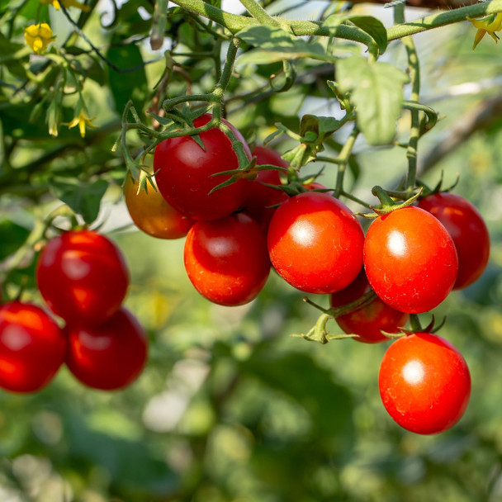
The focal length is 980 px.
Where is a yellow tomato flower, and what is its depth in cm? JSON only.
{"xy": [39, 37], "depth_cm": 37.5}
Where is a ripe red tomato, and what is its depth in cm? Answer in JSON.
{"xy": [410, 260], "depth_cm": 30.2}
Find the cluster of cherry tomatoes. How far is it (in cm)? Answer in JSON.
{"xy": [323, 260], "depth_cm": 31.0}
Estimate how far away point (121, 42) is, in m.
0.423
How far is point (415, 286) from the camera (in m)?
0.303
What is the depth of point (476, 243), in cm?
34.7
